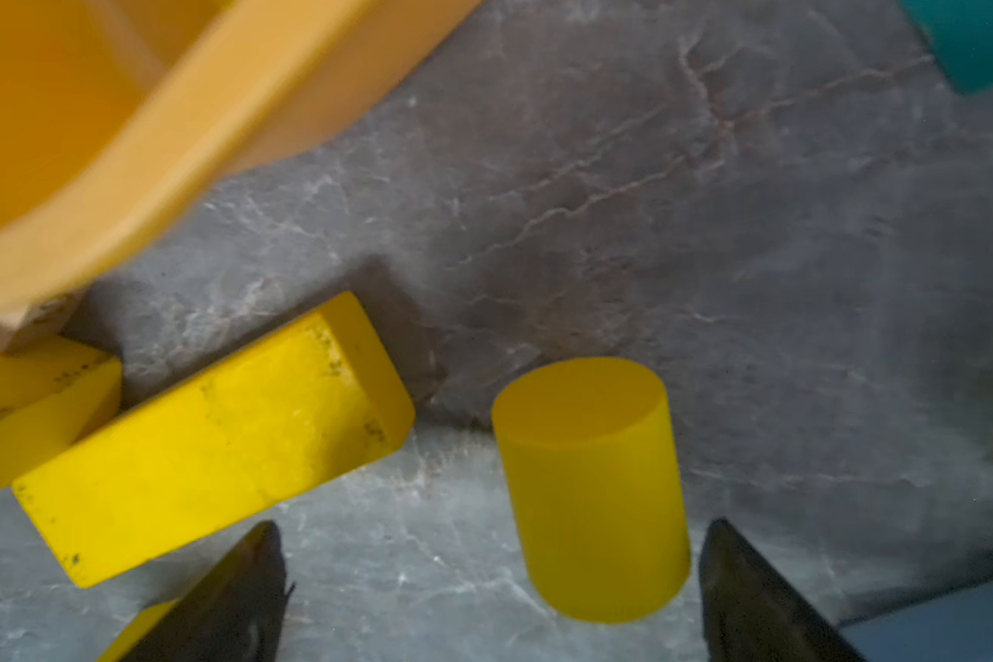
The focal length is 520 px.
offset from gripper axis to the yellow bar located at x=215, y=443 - Left 5.5 centimetres / up 1.0 centimetres
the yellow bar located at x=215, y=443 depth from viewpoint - 10.5 centimetres
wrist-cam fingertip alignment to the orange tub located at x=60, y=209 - Left 3.2 centimetres / up 7.3 centimetres
